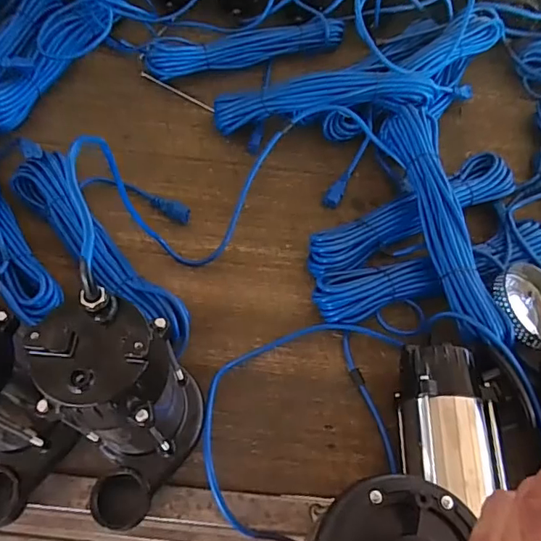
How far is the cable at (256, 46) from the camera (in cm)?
86.3
